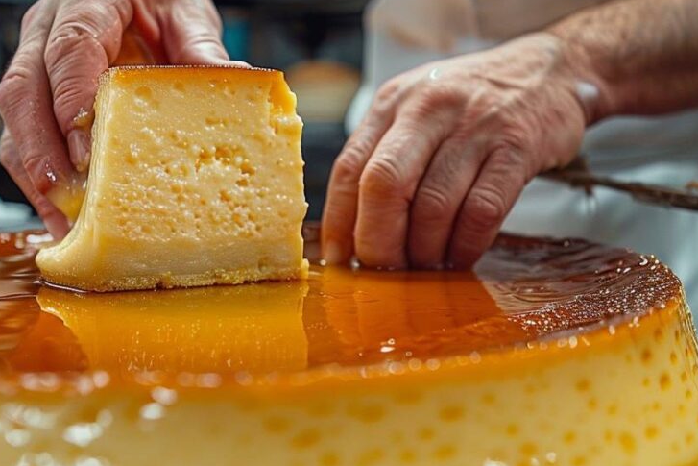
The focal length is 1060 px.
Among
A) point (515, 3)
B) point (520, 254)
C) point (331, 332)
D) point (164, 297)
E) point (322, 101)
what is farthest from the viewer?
point (322, 101)

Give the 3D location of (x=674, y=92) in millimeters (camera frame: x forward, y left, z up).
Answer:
(1387, -433, 187)

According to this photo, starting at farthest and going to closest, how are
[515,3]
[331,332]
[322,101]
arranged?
1. [322,101]
2. [515,3]
3. [331,332]

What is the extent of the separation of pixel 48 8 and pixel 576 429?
0.77 metres

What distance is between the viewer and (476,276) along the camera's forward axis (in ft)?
3.24

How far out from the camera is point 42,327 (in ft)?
2.52

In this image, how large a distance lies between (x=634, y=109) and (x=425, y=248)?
0.47 m

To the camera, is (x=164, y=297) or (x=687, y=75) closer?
(x=164, y=297)

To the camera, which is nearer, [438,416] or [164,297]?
[438,416]

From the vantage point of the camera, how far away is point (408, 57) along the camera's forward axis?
1777mm

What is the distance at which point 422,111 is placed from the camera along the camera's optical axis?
104cm

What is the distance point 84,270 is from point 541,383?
45cm

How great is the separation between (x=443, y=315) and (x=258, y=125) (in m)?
0.25

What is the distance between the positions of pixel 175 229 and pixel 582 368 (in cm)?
40

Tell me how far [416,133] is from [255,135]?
0.60ft

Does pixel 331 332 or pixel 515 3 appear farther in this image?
pixel 515 3

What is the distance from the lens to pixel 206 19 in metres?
1.27

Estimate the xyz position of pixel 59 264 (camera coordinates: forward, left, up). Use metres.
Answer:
(0.94, 0.25, -0.03)

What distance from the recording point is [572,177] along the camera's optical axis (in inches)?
48.0

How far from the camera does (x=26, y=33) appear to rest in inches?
45.4

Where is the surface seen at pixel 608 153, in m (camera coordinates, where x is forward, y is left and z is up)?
(1.60, -0.40, 0.12)

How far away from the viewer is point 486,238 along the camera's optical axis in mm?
1048

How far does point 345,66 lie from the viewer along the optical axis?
13.7 ft
